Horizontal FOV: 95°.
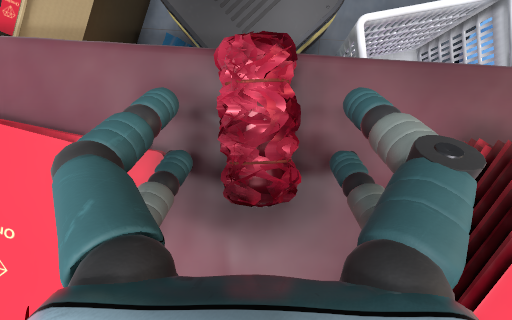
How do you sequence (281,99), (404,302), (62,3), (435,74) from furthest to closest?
(62,3) > (435,74) > (281,99) > (404,302)

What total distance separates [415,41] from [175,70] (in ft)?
2.958

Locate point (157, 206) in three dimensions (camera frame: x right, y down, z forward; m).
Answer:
(-0.044, 0.021, 0.105)

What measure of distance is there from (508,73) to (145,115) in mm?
228

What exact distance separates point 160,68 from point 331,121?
0.405ft

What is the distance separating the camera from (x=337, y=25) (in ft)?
2.790

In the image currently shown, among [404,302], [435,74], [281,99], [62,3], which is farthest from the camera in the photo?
[62,3]

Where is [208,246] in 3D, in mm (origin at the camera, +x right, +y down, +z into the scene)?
(-36, 65, 175)

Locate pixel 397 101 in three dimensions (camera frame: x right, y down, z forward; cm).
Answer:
(9.7, -4.0, 16.1)

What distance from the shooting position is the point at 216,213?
0.172m

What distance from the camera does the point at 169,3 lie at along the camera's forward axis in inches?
24.33

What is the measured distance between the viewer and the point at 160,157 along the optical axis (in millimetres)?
159

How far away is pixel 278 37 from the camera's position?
0.439 ft

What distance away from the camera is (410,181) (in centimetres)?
5.9

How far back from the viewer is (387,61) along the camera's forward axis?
15.8 cm

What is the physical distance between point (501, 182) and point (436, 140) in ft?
0.335

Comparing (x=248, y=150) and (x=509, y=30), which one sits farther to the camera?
(x=509, y=30)

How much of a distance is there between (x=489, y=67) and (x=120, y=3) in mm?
902

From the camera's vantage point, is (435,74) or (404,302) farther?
(435,74)

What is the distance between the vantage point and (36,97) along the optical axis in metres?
0.163

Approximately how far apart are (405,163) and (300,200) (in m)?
0.105

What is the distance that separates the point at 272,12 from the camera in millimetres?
618

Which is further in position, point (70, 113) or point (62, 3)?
point (62, 3)
